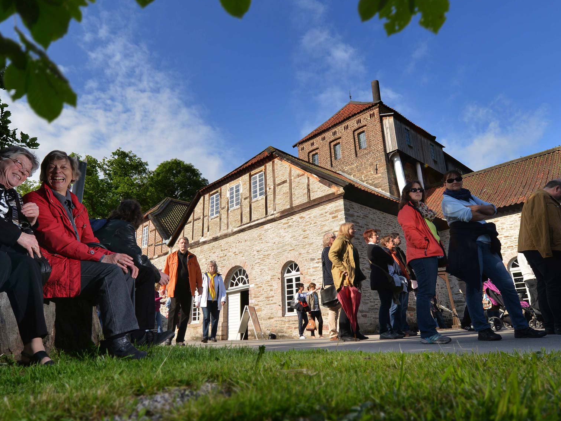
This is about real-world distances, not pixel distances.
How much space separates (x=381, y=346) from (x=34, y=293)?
3.49m

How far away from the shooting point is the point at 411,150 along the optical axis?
956 inches

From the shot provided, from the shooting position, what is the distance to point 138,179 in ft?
109

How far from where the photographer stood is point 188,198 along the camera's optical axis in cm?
3586

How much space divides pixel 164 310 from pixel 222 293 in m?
9.18

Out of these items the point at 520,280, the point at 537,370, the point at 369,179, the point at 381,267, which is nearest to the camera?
the point at 537,370

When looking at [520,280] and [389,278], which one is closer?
[389,278]

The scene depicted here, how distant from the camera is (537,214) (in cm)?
495

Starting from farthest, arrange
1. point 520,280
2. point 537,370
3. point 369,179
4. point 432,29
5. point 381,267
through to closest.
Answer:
point 369,179
point 520,280
point 381,267
point 537,370
point 432,29

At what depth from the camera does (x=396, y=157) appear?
74.4 ft

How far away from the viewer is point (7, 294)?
3048mm

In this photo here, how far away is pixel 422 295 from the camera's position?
508cm

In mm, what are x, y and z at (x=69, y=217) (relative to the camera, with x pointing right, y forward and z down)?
(-1672, 3557, 53)

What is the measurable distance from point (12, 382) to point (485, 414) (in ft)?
7.10

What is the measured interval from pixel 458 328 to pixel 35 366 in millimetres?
13859

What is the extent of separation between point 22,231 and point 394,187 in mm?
20748

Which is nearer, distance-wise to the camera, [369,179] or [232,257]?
[232,257]

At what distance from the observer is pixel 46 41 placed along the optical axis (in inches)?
50.5

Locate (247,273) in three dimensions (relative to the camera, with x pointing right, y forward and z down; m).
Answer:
(-1.37, 18.68, 2.60)

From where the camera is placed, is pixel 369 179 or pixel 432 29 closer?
pixel 432 29

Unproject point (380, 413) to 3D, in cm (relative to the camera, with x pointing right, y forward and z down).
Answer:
(30, 138, 61)

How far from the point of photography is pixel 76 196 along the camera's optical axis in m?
4.69

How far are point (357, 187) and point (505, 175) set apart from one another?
27.8 feet
